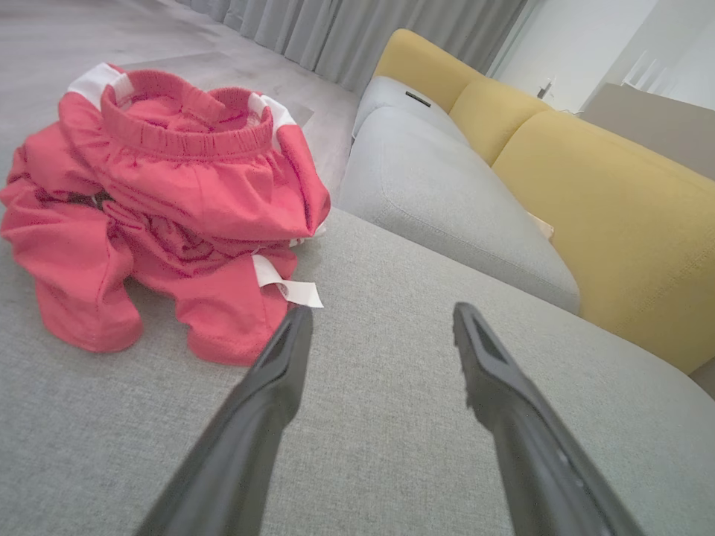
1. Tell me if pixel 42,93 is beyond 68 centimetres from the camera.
yep
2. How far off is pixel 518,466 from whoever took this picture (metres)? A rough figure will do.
0.06 metres
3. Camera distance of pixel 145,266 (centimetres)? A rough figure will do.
23 centimetres
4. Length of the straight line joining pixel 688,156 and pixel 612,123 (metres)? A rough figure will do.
0.48 metres
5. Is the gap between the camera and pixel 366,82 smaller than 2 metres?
nope
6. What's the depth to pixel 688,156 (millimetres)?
1090 millimetres
